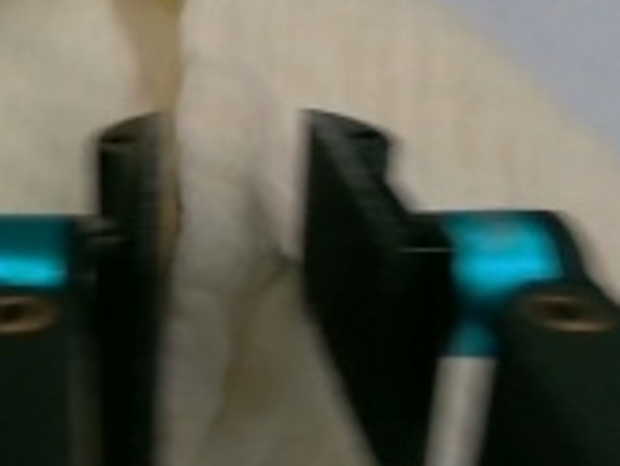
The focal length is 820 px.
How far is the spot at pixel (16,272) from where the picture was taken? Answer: 2.8 inches.
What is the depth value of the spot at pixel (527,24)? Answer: 9.4 inches.
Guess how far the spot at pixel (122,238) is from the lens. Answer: 3.0 inches.
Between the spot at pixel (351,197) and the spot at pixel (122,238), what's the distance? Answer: 1.1 inches.
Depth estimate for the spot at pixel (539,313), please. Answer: 3.0 inches.
